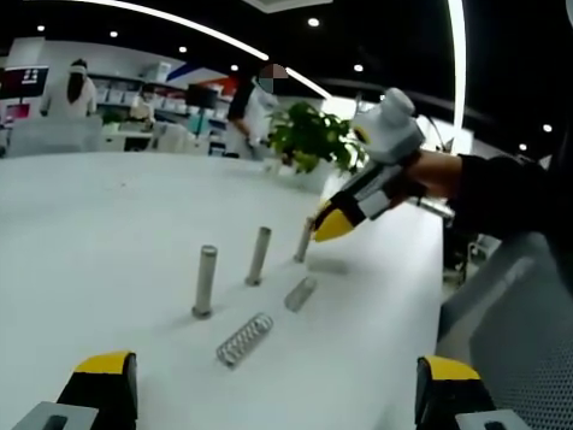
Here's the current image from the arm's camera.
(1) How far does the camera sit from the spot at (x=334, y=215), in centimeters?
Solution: Its depth is about 29.7 cm.
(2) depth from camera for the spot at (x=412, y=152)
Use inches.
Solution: About 10.5 in.
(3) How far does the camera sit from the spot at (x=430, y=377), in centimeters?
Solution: 7.4 cm from the camera.
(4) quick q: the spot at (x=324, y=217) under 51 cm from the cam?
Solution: yes
